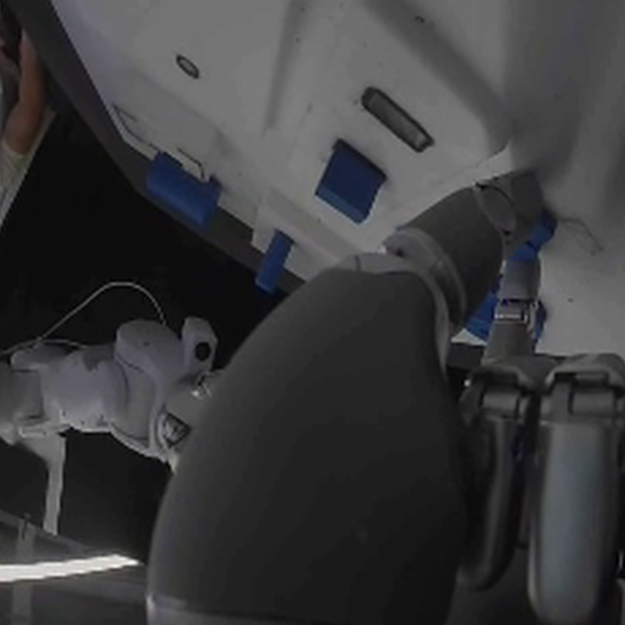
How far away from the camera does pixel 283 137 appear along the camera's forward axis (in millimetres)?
176

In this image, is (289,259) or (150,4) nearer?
(150,4)

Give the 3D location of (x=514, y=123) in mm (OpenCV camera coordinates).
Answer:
(54, -44, 87)

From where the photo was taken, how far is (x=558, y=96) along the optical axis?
0.07 m

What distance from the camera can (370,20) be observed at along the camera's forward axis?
7.8cm

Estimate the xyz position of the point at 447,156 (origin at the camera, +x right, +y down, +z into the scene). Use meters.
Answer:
(0.040, -0.039, 0.104)

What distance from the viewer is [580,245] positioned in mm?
109

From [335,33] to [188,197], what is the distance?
0.737ft

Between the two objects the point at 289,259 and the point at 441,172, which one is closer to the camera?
the point at 441,172

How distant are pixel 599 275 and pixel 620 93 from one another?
0.08 meters

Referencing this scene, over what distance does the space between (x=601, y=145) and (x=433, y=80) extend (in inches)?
1.86

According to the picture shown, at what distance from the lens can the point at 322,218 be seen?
24.3cm

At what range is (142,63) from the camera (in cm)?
19.1

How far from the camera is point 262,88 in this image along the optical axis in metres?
0.13

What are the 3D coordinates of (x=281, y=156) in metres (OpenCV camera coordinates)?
(-0.019, -0.067, 0.198)

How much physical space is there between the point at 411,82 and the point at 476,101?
0.058ft

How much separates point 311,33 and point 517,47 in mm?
64

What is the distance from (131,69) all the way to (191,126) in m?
0.05

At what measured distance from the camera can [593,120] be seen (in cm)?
6.8

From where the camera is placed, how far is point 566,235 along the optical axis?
4.33 inches
